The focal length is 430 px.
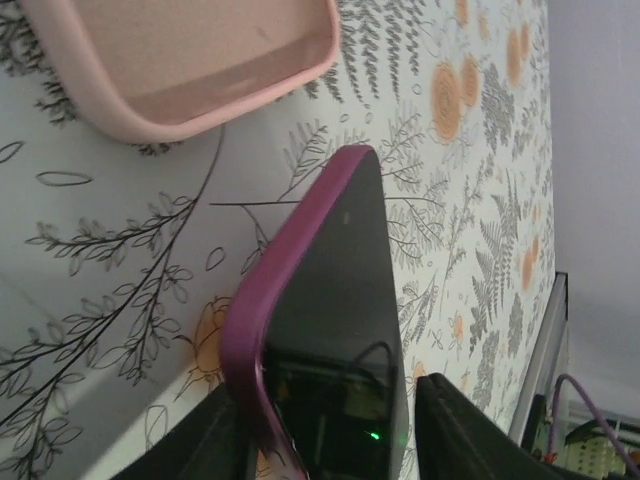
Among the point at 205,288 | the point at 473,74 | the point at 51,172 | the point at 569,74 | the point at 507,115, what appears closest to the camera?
the point at 51,172

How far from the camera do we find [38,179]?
0.076 m

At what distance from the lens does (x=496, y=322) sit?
333 mm

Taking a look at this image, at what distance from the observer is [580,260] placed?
0.596m

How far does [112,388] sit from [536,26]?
43.9 centimetres

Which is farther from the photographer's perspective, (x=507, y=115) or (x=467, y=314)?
(x=507, y=115)

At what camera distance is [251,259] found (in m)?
0.119

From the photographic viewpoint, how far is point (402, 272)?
194mm

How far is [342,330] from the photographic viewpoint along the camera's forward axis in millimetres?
99

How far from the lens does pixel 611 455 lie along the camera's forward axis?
0.600 metres

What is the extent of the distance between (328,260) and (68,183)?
51 millimetres

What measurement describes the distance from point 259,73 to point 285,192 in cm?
3.4

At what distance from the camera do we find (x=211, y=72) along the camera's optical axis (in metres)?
0.100

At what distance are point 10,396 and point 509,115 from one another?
344mm

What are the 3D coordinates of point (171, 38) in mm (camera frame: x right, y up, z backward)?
(-32, 43, -93)

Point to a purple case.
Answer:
(345,300)

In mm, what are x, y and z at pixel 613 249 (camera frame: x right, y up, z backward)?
(392, -13, -563)

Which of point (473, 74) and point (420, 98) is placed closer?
point (420, 98)
